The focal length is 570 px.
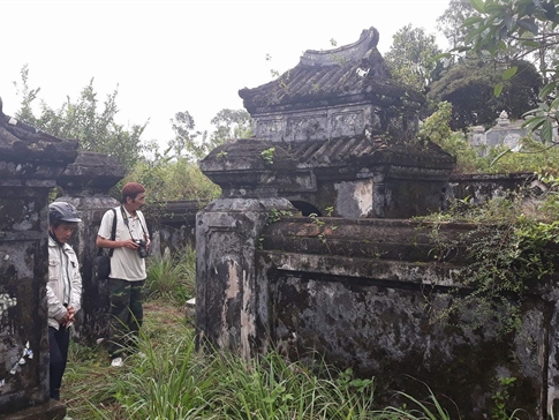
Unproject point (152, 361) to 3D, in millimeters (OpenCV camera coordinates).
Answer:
(-894, 1070, 3986)

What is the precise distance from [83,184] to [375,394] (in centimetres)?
398

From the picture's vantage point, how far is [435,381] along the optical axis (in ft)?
11.4

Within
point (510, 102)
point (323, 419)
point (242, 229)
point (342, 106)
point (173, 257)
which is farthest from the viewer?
point (510, 102)

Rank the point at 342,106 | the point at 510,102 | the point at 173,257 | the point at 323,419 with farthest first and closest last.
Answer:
the point at 510,102, the point at 173,257, the point at 342,106, the point at 323,419

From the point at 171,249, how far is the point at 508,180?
566 cm

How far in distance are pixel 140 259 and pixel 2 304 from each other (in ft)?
7.46

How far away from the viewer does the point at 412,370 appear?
11.8ft

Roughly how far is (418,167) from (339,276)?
4.26 metres

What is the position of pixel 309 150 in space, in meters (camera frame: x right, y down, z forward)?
(0.41, -0.82, 7.97)

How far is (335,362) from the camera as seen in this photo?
3909 mm

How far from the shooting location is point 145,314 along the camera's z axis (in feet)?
22.9

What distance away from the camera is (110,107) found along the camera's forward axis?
12328 mm

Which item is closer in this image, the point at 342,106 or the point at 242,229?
the point at 242,229

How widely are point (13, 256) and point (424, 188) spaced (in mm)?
5960

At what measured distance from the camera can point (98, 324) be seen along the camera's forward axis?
5906 millimetres

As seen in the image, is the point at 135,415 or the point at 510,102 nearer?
the point at 135,415

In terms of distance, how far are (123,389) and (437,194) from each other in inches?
224

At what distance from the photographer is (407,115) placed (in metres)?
8.55

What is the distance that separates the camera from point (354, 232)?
3919 mm

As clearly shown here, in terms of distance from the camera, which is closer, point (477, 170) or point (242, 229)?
point (242, 229)

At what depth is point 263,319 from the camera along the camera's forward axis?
4.27m

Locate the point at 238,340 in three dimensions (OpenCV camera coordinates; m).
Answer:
(-0.32, 1.01, 4.38)
